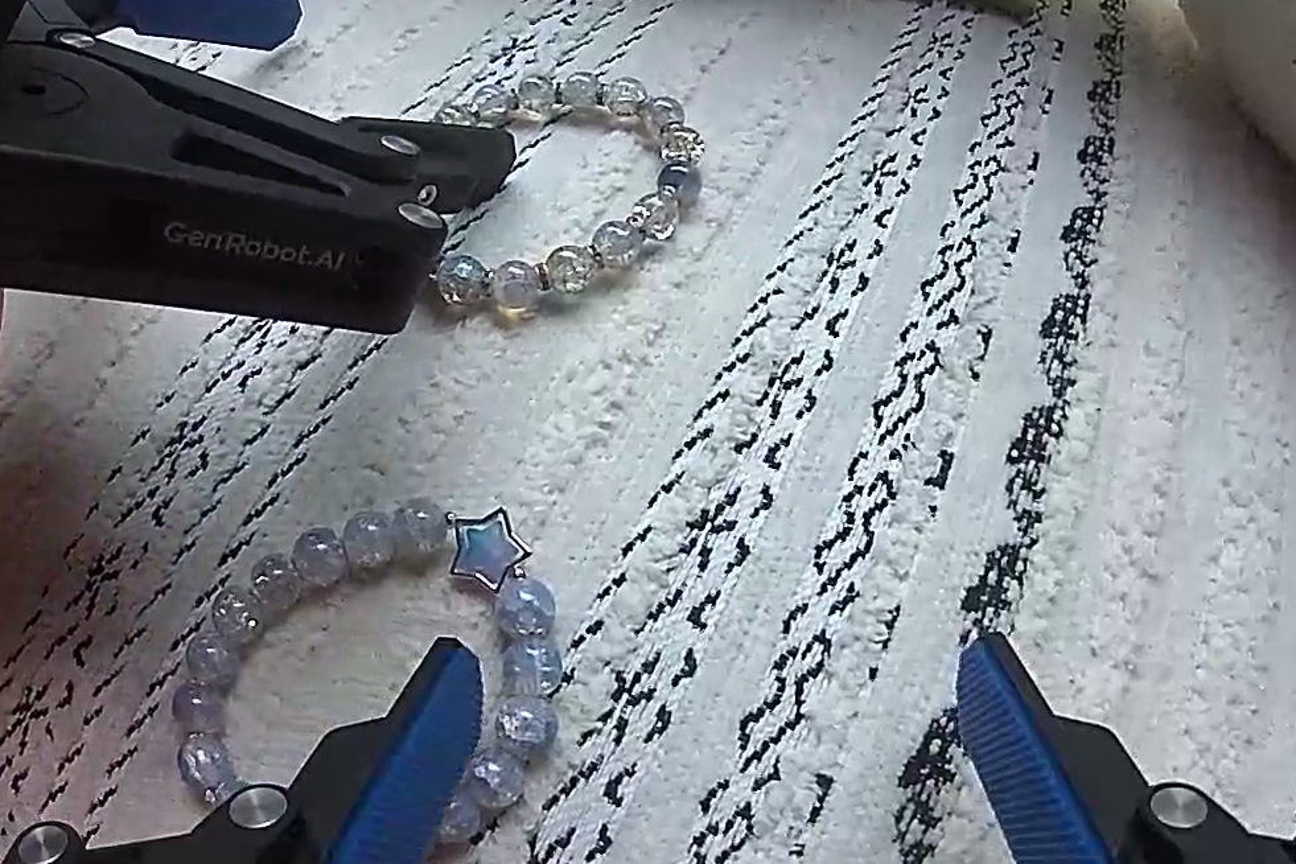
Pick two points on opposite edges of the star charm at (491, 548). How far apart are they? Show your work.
Physical size ≈ 1.4 cm
Opposite edges: (489, 590), (494, 509)
Size in the image = √((494 − 489)² + (590 − 509)²) = 81 px
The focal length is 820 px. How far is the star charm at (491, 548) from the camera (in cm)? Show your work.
Distance from the camera = focal length × physical size ÷ size in the image = 820 × 1.4 ÷ 81 = 14.2 cm
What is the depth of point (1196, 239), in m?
0.194
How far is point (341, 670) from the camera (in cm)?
12.7
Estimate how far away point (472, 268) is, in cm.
15.9
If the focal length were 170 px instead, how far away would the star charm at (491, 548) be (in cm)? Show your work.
Distance from the camera = focal length × physical size ÷ size in the image = 170 × 1.4 ÷ 81 = 2.9 cm
